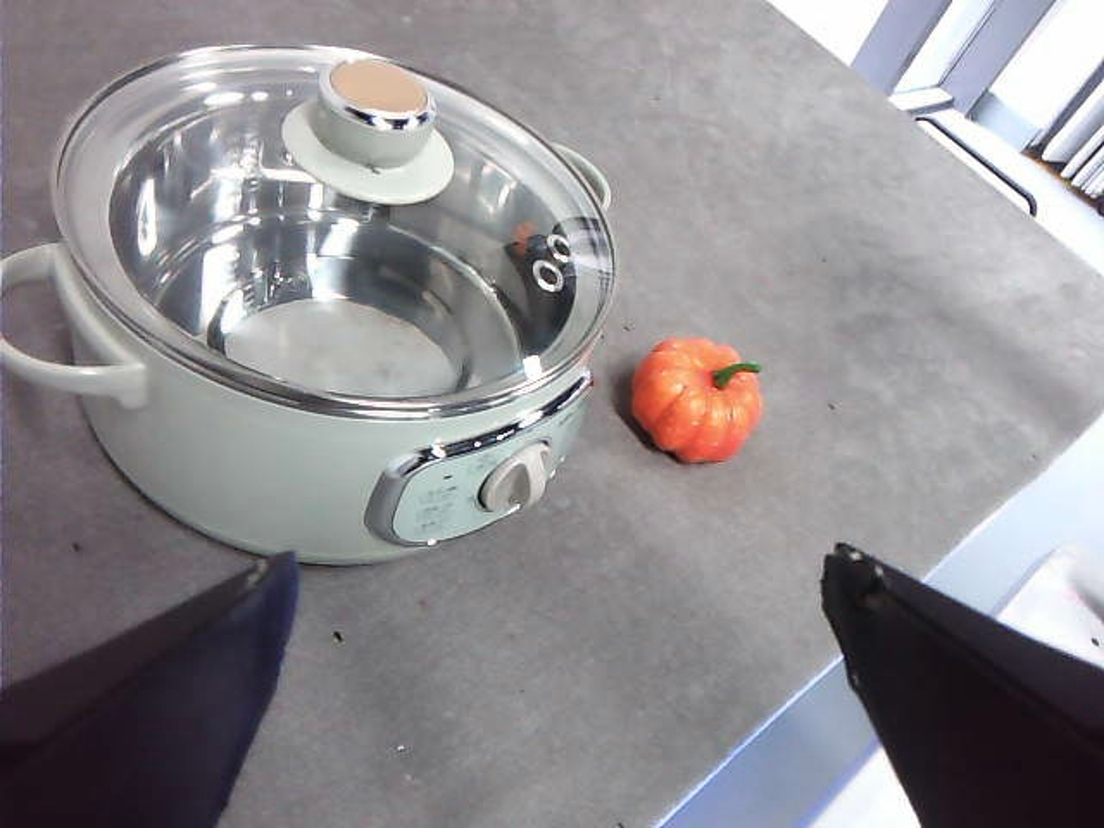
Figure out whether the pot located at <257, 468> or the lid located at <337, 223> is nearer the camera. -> pot
